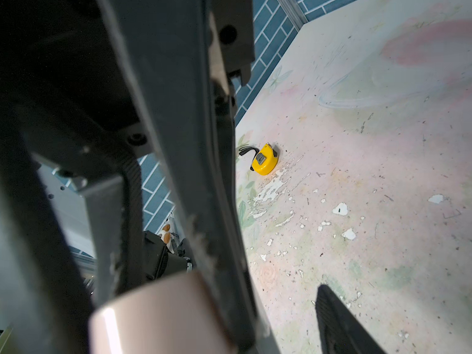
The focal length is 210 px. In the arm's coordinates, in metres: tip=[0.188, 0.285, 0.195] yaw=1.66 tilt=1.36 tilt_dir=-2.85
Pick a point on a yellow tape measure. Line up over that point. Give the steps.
Yellow tape measure: at (265, 159)
Where the gripper would land: (390, 351)
Error right in the picture ~ -0.096 m
Error up in the picture ~ 0.309 m
Picture right, in the arm's axes = (cos(yaw), sin(yaw)) = (cos(1.66), sin(1.66)) = (-0.089, 0.996)
Picture up, in the arm's axes = (-sin(yaw), cos(yaw)) = (-0.996, -0.089)
Move = error right * picture right + error up * picture up = -0.096 * (-0.089, 0.996) + 0.309 * (-0.996, -0.089) = (-0.299, -0.123) m
Goal = tip + move = (0.188, 0.285) + (-0.299, -0.123) = (-0.111, 0.162) m
Length of the move = sqrt((-0.299)**2 + (-0.123)**2) = 0.323 m
Lined up already (within 0.02 m)? 0.323 >= 0.02, so no
